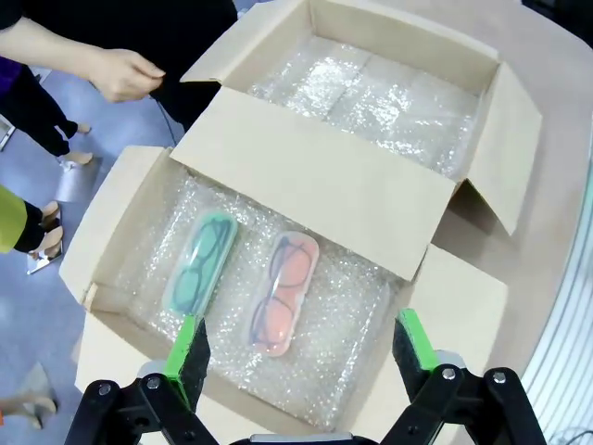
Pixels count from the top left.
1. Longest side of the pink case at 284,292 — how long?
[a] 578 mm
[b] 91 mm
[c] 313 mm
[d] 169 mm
d
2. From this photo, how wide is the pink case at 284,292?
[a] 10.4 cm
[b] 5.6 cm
b
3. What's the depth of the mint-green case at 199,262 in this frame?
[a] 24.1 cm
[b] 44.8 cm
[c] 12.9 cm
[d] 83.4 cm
b
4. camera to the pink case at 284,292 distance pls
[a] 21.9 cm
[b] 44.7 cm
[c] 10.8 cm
b
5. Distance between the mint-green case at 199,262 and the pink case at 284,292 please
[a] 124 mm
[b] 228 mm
a
